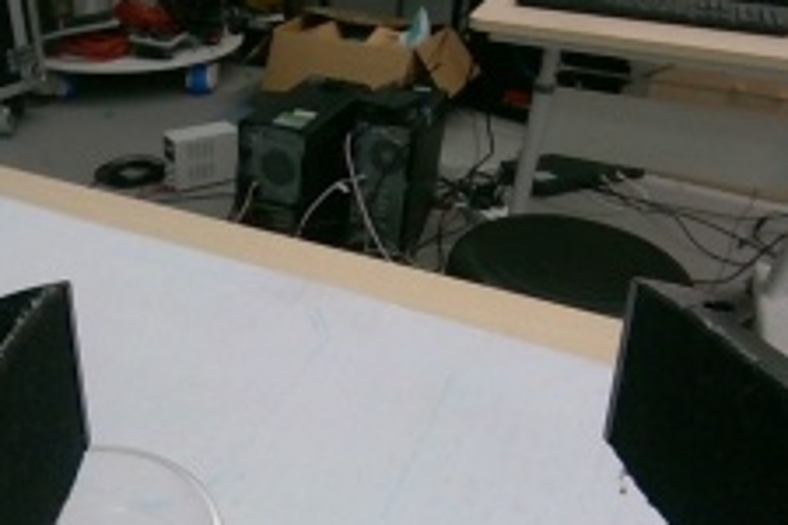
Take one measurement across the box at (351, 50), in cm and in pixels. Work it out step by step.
Physical span ≈ 70.1 cm
Endpoints: (272, 48), (468, 55)
Span in pixels = √((468 − 272)² + (55 − 48)²) = 196 px
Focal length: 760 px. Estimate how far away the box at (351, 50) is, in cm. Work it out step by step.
Distance from the camera = focal length × physical span / span in pixels = 760 × 70.1 / 196 = 271.8 cm
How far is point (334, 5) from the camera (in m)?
3.40
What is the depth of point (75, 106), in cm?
280.7
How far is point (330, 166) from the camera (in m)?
1.81
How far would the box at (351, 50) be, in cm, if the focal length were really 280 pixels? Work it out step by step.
Distance from the camera = focal length × physical span / span in pixels = 280 × 70.1 / 196 = 100.1 cm
